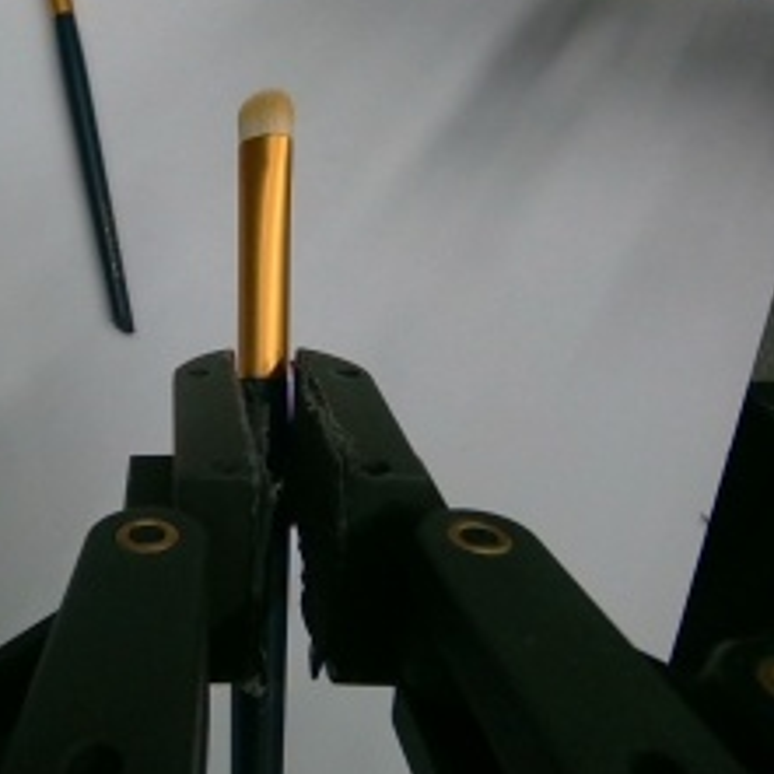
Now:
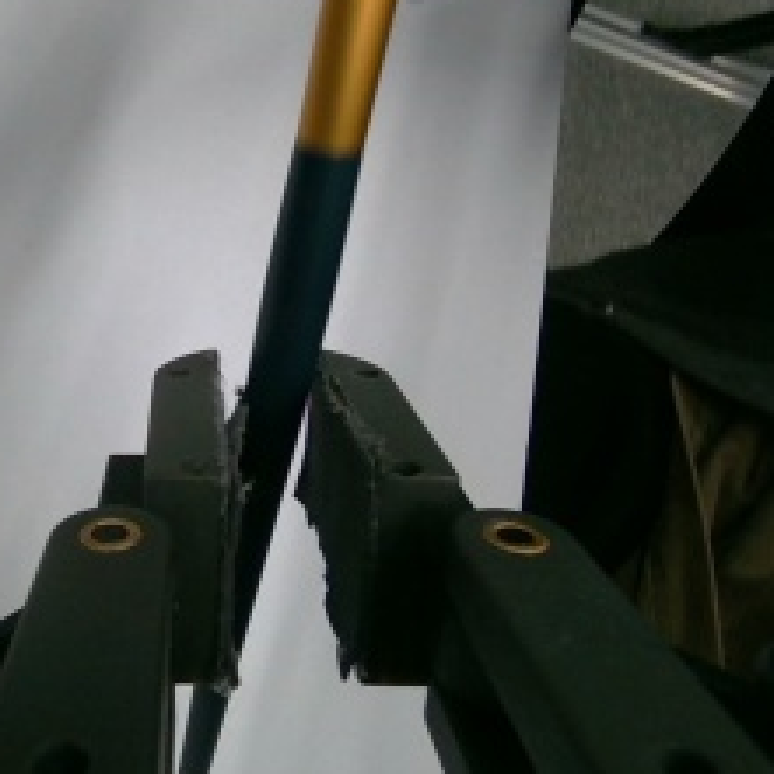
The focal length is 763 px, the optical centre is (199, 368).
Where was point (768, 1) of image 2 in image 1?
out of view
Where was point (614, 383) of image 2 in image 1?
[768, 473]
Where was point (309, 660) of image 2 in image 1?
hidden
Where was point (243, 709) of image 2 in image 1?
hidden
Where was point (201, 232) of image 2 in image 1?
[473, 193]
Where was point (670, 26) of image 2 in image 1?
out of view
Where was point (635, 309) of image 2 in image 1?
out of view
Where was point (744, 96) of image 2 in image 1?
out of view
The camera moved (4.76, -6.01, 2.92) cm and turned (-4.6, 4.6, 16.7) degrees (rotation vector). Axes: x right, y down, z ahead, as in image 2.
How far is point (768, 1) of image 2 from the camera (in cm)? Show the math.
In image 1: out of view, so can't triangulate
Depth ~ 141.8 cm
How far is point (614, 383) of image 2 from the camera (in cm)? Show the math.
In image 1: (768, 473)
Lens distortion: small
Corrected for the turn = (768, 473) rotated by (4.6, -4.6, -16.7) degrees = (676, 258)
Shift in y = 258 - 383 = -125 px
Pixels from centre = 258 - 368 = -110 px
Depth = (focal length * move down - pixels from centre * move ahead) / shift = (763 * (-6.01) - (-110) * 2.92) / (-125) = (-4585.63 - (-321.2)) / (-125) = -4264.43 / (-125) = 34.1 cm
